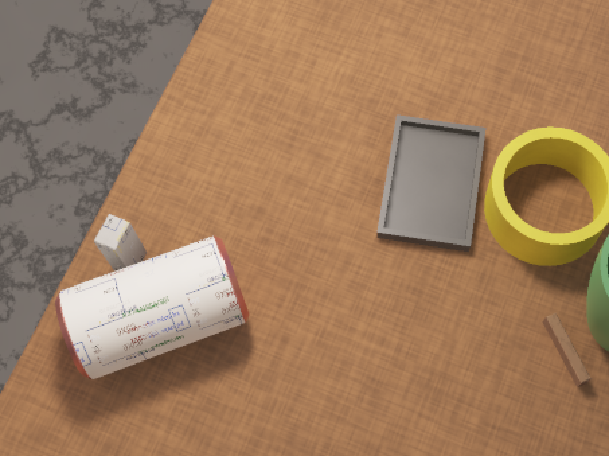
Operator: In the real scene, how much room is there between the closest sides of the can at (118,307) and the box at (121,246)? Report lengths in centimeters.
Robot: 0.5cm
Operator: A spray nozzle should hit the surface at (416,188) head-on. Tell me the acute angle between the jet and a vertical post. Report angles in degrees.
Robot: 0 deg
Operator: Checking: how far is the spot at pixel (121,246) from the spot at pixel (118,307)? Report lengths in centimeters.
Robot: 4.9cm
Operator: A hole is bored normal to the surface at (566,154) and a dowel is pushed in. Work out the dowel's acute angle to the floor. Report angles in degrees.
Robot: 0 deg
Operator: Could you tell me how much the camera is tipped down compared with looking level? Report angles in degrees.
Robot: 69 deg
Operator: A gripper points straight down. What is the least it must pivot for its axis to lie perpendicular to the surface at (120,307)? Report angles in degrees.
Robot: 6 deg
